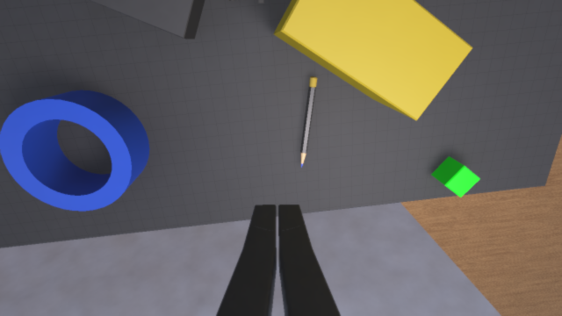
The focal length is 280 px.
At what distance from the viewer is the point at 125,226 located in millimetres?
345

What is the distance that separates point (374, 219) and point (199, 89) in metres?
0.632

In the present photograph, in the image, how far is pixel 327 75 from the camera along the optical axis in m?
0.295

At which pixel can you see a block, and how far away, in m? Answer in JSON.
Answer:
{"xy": [378, 47], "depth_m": 0.198}

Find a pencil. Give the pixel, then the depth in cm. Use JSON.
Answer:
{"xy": [308, 117], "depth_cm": 30.3}

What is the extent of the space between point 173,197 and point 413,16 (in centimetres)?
29.8

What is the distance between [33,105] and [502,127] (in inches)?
19.04

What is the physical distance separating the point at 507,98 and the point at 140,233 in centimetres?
85.4

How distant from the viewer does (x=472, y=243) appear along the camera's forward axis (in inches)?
65.23

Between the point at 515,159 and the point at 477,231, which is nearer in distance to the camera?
the point at 515,159

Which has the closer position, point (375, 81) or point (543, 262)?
point (375, 81)

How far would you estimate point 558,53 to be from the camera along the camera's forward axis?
1.003 ft

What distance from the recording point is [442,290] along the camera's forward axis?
0.544 metres

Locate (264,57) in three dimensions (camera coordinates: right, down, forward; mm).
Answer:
(-16, -101, 283)

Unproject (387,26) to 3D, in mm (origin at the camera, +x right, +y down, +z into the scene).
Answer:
(73, -90, 193)

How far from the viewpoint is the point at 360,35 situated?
194 millimetres

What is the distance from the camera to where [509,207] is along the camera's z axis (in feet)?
5.170

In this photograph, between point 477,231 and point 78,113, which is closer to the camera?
point 78,113

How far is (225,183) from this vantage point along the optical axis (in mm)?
333
